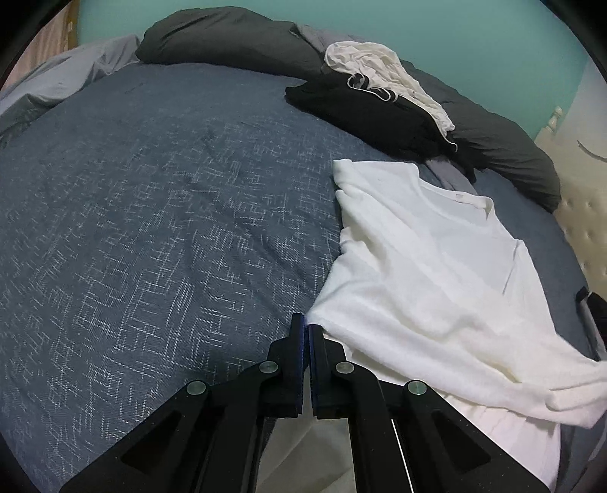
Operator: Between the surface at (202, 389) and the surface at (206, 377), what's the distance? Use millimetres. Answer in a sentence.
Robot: A string stretched from the surface at (202, 389) to the surface at (206, 377) would measure 46 mm.
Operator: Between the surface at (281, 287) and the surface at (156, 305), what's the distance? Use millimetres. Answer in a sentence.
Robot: A string stretched from the surface at (281, 287) to the surface at (156, 305) would measure 76 mm.
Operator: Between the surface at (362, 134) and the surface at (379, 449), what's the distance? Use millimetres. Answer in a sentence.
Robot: A string stretched from the surface at (362, 134) to the surface at (379, 449) would measure 355 mm.
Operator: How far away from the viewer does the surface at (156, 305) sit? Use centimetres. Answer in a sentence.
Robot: The surface at (156, 305) sits 11.2 cm from the camera.
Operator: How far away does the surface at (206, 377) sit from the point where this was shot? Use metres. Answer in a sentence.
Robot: In this image, the depth of the surface at (206, 377) is roughly 0.099 m.
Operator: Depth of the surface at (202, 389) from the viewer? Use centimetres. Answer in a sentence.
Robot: The surface at (202, 389) sits 6.1 cm from the camera.
